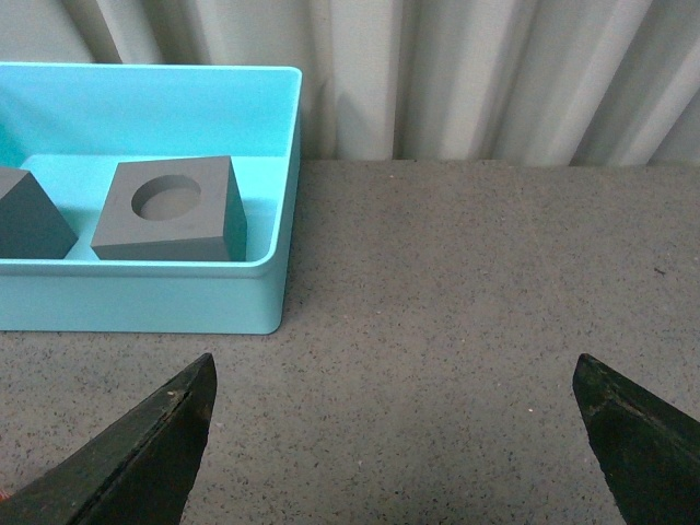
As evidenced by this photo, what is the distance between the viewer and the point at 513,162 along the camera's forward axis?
1.750 feet

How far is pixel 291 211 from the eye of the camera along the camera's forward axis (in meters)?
0.37

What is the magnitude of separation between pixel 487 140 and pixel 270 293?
1.104 ft

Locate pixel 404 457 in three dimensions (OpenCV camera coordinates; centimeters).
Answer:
(3.5, 12.6, 28.8)

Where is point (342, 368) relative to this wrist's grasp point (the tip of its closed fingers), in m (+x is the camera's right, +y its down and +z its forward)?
(-0.014, 0.053, 0.226)

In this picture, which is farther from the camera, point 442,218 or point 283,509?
point 442,218

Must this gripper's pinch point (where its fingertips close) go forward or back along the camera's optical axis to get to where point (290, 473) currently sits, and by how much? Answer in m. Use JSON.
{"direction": "forward", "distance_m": 0.181}

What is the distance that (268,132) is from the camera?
1.495 feet

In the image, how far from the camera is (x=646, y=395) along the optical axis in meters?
0.08

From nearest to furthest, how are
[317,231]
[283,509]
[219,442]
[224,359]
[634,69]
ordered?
[283,509]
[219,442]
[224,359]
[317,231]
[634,69]

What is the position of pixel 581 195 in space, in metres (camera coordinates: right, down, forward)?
(0.242, -0.076, 0.455)

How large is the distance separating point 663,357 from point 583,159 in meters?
0.28

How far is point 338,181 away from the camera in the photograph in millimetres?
461

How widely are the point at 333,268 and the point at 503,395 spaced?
17.2 centimetres

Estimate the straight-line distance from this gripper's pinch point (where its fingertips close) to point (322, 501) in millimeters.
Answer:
213

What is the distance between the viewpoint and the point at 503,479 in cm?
28.1

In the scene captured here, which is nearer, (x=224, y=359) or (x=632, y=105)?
(x=224, y=359)

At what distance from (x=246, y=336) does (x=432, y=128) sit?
0.31 metres

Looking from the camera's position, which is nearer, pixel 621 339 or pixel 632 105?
pixel 621 339

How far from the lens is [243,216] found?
39.0 cm

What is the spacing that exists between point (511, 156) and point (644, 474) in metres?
0.51

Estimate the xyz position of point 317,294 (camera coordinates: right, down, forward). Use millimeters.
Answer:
(-28, 23, 368)

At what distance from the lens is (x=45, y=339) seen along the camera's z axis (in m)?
0.34

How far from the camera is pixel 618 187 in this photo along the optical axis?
464 millimetres

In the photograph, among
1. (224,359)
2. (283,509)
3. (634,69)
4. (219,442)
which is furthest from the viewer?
(634,69)

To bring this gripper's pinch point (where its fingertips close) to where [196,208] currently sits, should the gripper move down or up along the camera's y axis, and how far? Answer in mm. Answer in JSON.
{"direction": "up", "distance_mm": 66}
